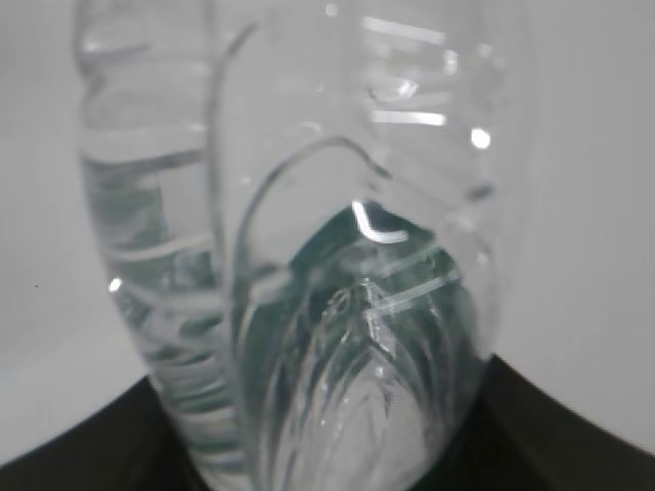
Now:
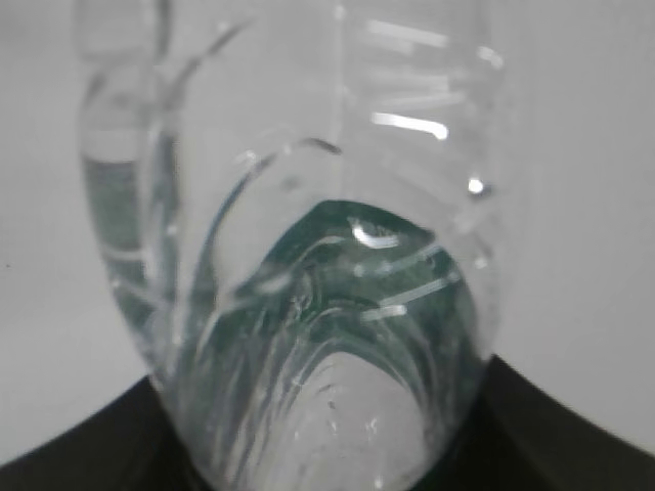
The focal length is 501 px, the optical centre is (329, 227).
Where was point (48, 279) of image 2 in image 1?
[94, 299]
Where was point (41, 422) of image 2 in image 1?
hidden
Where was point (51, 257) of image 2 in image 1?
[94, 277]
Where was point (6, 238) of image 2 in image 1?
[50, 264]
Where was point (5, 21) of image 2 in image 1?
[23, 56]
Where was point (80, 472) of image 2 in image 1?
on the gripper
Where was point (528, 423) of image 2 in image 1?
on the gripper
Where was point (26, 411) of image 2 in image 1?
hidden
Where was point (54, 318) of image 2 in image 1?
[104, 335]
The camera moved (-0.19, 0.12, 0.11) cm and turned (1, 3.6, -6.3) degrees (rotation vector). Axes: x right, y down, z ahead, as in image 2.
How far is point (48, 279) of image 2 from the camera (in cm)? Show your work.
Same point in image 1: (94, 299)
Lens distortion: small
With the camera's turn undone = (94, 299) rotated by (-1, -3.6, 6.3) degrees = (47, 282)
Shift in y = 282 − 279 = 3 px, too small to triangulate
Estimated depth ≈ 30.1 cm
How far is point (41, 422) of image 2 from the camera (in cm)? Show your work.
Same point in image 1: hidden, so can't triangulate
Estimated depth ≈ 32.0 cm
